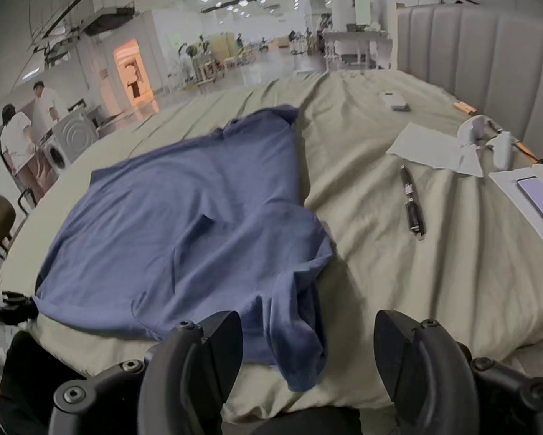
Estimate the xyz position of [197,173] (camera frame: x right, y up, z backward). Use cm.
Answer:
(-13.6, 8.0, -38.3)

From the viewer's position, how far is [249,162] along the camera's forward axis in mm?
355

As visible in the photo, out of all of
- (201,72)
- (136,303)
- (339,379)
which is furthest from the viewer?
(201,72)

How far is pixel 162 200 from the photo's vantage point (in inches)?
13.85

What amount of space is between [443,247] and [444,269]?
29mm

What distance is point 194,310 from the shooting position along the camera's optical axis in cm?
20.2

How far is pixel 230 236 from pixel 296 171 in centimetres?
13.0

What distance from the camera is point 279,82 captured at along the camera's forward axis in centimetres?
81.9

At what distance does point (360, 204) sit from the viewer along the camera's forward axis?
0.819ft

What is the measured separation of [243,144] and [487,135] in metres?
0.554

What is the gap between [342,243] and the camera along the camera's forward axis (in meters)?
0.218

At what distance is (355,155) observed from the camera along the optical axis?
32.1cm

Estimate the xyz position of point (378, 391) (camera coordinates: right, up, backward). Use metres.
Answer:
(0.075, -0.135, -0.117)

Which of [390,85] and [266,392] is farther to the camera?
[390,85]

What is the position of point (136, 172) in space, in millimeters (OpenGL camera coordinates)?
(-341, 109, -476)

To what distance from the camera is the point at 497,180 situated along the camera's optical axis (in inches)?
8.34

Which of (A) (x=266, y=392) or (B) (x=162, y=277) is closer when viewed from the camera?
(A) (x=266, y=392)

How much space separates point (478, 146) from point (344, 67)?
428.9 cm

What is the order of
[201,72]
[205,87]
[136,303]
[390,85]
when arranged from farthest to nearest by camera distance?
[201,72]
[205,87]
[390,85]
[136,303]

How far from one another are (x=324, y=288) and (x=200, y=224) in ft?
0.561

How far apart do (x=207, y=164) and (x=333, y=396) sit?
39.6cm

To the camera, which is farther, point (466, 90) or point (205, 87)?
point (205, 87)

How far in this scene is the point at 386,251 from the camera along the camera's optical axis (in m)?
0.198
